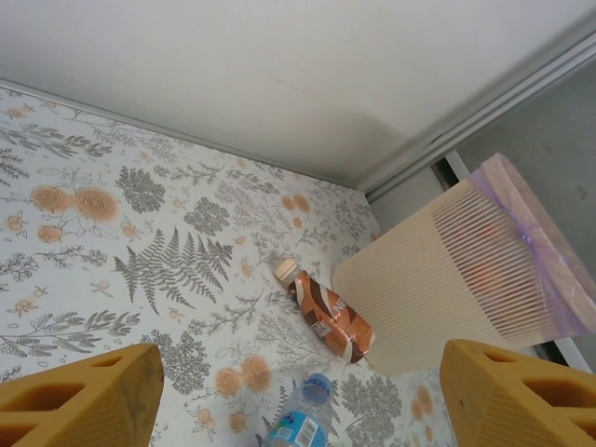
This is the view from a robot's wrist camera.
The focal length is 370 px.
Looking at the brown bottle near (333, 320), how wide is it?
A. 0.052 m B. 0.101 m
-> A
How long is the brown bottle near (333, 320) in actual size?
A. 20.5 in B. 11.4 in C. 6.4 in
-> C
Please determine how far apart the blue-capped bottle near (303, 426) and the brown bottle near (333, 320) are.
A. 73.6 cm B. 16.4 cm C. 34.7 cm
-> B
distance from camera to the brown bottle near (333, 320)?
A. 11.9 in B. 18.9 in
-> B
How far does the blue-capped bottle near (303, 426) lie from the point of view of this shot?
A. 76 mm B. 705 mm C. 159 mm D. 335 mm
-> D
